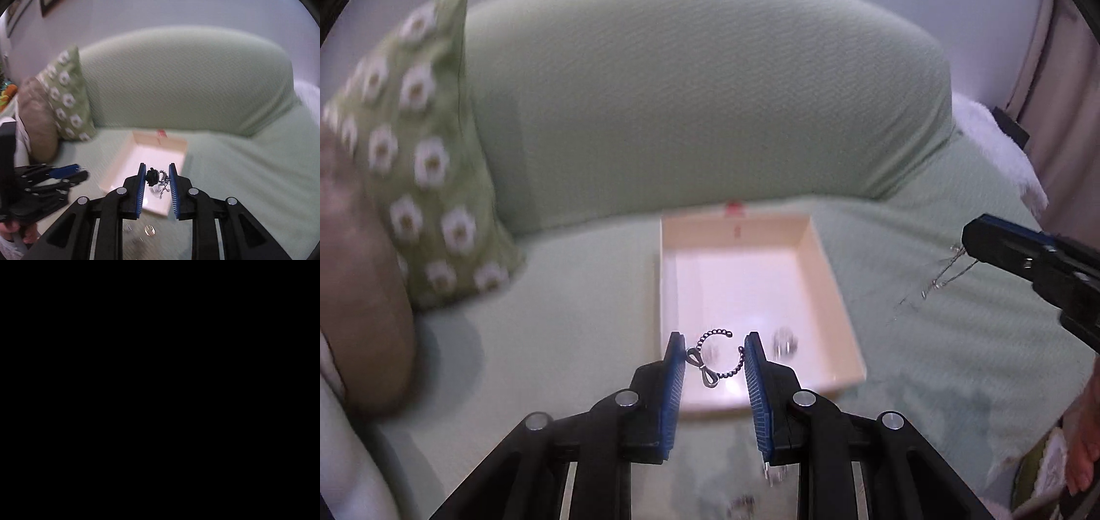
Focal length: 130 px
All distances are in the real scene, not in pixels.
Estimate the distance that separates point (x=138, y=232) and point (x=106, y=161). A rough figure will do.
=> 237 millimetres
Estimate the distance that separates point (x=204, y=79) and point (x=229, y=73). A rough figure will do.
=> 82 millimetres
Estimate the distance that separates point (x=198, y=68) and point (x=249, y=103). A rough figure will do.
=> 193 millimetres
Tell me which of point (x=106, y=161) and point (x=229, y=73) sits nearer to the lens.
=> point (x=229, y=73)
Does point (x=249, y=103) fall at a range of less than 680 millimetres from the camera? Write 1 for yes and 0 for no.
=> 1
